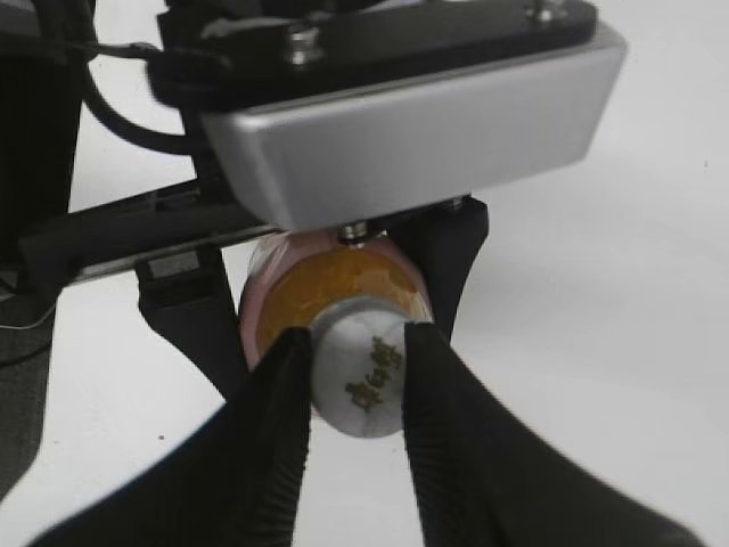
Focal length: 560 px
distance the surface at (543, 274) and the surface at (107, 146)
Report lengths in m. 0.269
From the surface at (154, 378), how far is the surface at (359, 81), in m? 0.290
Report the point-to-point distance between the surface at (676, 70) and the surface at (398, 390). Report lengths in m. 0.328
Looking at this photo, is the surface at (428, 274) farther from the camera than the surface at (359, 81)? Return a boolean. True
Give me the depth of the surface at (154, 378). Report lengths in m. 0.330
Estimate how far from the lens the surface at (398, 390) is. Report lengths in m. 0.115
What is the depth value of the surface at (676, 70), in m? 0.347
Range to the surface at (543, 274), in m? 0.358
